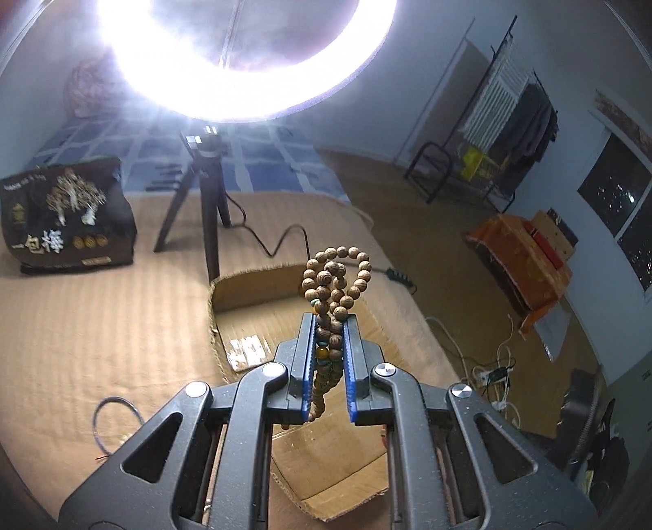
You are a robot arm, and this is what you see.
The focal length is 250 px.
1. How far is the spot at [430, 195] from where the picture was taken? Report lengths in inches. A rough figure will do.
roughly 65 inches
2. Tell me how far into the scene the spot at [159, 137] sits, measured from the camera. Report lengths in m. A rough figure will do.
roughly 0.54 meters
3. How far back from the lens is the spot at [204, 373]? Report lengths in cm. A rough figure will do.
roughly 23 centimeters
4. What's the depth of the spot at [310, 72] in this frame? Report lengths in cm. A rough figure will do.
roughly 18 centimeters
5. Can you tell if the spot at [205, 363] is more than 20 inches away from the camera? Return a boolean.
false
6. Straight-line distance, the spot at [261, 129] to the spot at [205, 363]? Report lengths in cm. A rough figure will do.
roughly 78 centimeters
